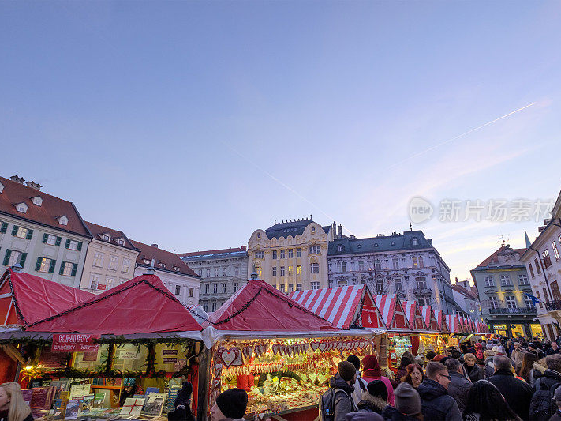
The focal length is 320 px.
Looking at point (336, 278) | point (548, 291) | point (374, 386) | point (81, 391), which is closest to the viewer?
point (374, 386)

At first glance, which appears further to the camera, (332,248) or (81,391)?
(332,248)

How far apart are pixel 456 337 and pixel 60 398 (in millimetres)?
30766

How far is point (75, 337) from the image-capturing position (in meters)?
7.02

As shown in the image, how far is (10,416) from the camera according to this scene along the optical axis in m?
3.59

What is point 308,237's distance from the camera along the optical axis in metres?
47.6

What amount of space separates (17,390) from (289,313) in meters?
7.21

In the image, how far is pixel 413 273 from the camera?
144ft

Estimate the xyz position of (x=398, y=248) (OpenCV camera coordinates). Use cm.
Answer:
(1647, 535, 4587)

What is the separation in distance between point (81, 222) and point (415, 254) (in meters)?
41.4

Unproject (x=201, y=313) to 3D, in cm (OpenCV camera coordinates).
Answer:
(-237, 308, 957)

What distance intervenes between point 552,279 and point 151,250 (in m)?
43.6

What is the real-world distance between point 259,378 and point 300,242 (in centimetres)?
3818

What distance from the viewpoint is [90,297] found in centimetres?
1108

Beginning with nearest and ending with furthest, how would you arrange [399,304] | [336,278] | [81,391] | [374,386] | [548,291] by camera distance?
1. [374,386]
2. [81,391]
3. [399,304]
4. [548,291]
5. [336,278]

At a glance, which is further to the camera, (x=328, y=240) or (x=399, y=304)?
(x=328, y=240)

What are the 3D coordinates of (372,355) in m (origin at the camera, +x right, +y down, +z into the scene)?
(1.66, 2.64, 5.93)

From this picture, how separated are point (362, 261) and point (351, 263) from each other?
1.57 metres

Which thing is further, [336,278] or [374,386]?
[336,278]

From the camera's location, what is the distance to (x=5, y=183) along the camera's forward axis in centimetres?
2943

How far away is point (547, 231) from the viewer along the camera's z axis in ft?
88.9

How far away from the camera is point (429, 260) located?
4371 cm

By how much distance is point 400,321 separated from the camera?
17536 mm
